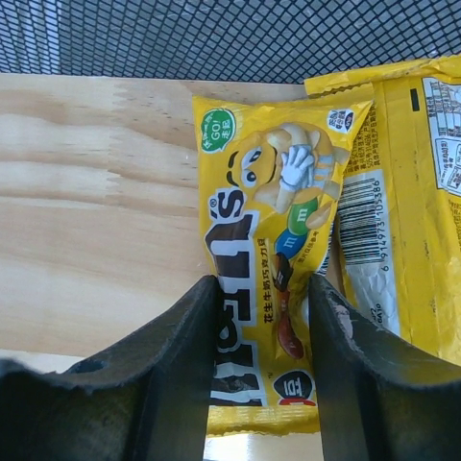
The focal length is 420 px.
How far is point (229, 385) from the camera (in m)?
0.134
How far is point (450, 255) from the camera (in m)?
0.129
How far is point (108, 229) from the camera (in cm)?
16.8
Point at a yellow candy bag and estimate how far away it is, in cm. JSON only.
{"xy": [277, 144], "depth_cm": 13.1}
